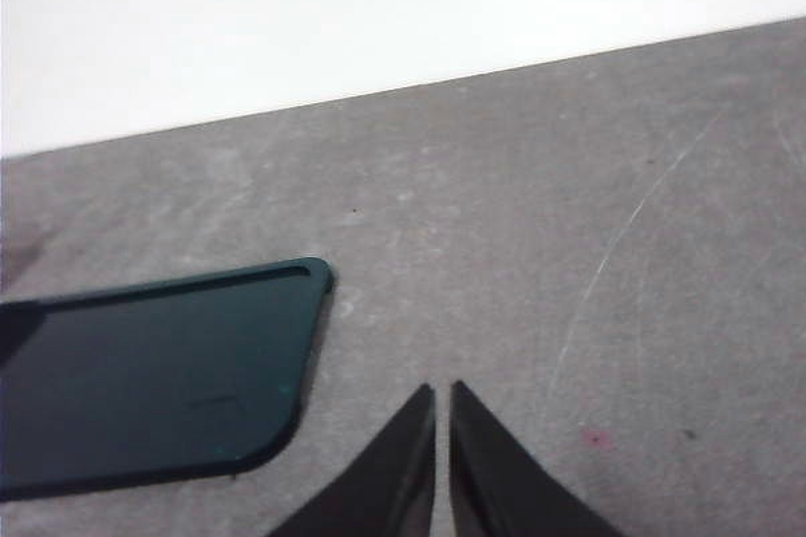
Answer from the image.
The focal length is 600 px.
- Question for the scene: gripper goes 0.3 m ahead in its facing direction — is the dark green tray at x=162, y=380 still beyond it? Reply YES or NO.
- NO
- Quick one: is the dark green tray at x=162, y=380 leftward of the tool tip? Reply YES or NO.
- YES
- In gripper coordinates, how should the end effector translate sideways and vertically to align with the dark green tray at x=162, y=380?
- 0.150 m left and 0.108 m down
